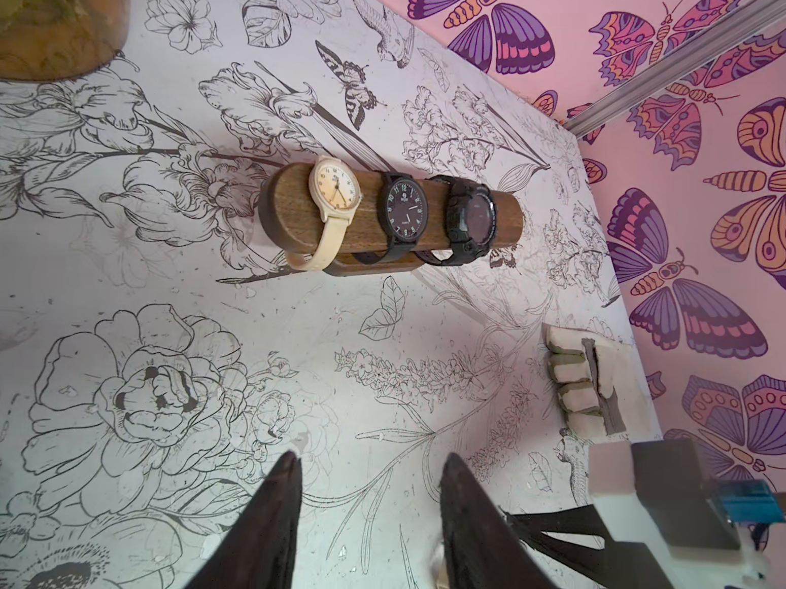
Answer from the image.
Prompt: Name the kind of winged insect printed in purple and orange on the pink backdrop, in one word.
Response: Butterfly

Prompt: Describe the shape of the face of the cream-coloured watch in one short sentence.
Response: The face of the cream-coloured watch is round.

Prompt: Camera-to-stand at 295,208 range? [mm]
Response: 190

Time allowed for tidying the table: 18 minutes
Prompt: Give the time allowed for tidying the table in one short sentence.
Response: The time allowed for tidying the table is 18 minutes.

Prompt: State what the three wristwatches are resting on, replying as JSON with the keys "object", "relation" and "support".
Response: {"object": "three wristwatches", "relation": "on", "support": "wooden stand"}

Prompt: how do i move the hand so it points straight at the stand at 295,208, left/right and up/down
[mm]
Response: 44 left, then 35 up

